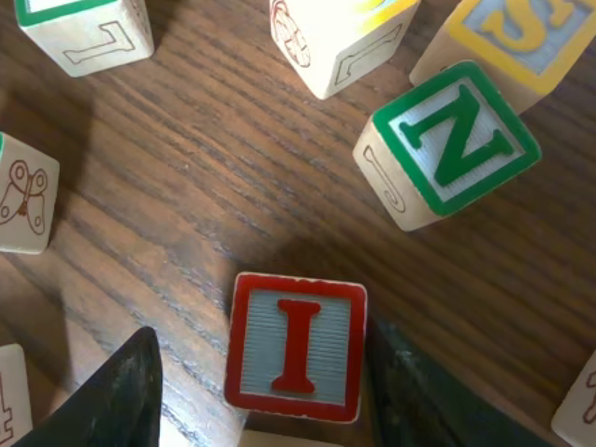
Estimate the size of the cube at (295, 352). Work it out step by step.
Physical span ≈ 2.9 cm
Opposite edges: (290, 414), (303, 280)
Span in the image = √((303 − 290)² + (414 − 280)²) = 135 px
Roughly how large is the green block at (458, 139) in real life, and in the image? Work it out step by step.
Physical span ≈ 2.9 cm
Opposite edges: (423, 84), (491, 190)
Span in the image = √((491 − 423)² + (190 − 84)²) = 126 px
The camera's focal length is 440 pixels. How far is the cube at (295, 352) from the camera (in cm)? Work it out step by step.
Depth = focal length × physical span / span in the image = 440 × 2.9 / 135 = 9.5 cm
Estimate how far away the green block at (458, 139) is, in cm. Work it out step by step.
Depth = focal length × physical span / span in the image = 440 × 2.9 / 126 = 10.1 cm
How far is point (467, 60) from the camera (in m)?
0.108
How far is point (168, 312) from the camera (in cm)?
12.9
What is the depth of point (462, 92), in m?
0.103
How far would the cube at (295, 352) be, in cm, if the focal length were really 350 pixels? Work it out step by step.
Depth = focal length × physical span / span in the image = 350 × 2.9 / 135 = 7.5 cm
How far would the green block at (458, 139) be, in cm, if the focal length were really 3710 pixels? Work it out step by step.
Depth = focal length × physical span / span in the image = 3710 × 2.9 / 126 = 85.4 cm
